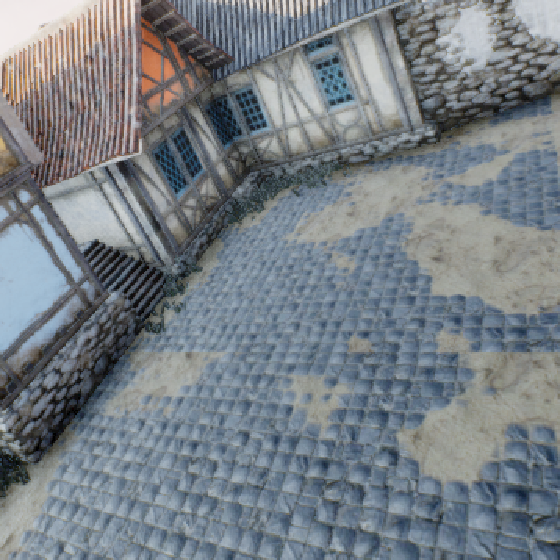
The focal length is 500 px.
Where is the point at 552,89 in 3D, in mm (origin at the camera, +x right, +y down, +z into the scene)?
(6097, -4390, 11961)

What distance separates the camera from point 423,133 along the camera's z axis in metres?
12.3

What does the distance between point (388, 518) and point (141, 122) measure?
7.68 m

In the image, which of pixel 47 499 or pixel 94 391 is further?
pixel 94 391

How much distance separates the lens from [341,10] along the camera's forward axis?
10944 mm

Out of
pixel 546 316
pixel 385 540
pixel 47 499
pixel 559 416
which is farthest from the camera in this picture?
pixel 47 499

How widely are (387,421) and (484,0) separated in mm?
9440

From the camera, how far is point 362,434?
21.3ft

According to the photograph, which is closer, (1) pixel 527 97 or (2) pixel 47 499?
(2) pixel 47 499

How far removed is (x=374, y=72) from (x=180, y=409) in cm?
879

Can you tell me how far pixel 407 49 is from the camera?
457 inches

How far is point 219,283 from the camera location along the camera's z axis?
10.8 meters

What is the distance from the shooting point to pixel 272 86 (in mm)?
12849

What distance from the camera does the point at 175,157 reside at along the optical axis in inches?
473

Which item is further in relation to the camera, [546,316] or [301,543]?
[546,316]

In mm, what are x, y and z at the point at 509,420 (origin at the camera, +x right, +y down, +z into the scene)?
(2381, 1447, 5977)

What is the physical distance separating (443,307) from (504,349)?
116 cm

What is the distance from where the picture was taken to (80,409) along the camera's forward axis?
29.7 feet

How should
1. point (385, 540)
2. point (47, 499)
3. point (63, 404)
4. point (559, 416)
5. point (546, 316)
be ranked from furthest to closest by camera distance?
point (63, 404) → point (47, 499) → point (546, 316) → point (559, 416) → point (385, 540)

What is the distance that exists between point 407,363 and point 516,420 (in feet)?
4.87

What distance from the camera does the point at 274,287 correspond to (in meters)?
9.89

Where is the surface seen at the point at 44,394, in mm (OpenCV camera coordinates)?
(-4092, 1968, 8410)

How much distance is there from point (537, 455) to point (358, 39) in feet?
30.8
